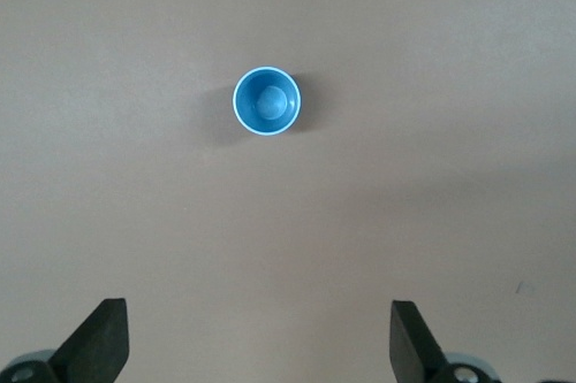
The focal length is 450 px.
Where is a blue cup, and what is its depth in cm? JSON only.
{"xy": [266, 99], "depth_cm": 59.8}
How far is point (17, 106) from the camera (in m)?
0.618
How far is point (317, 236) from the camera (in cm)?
64.1
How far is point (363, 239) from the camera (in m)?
0.642
